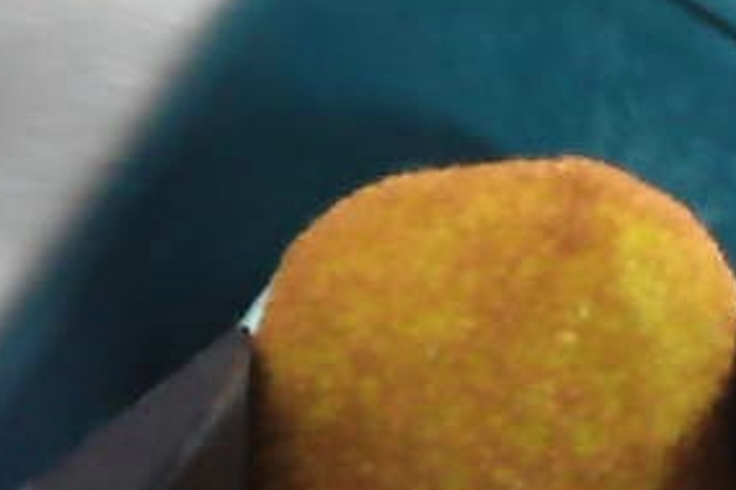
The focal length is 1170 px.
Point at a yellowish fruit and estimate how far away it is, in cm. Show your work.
Position in the image: (497, 413)
Opposite edges: (259, 425), (726, 425)
Size in the image = 726 − 259 = 467 px
Actual size ≈ 4.4 cm
Depth = focal length × actual size / size in the image = 1170 × 4.4 / 467 = 11.0 cm
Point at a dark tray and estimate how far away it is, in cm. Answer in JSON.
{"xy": [507, 24], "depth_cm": 31.1}
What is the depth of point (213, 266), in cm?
27.8
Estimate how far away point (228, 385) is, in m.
0.108
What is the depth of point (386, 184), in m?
0.125
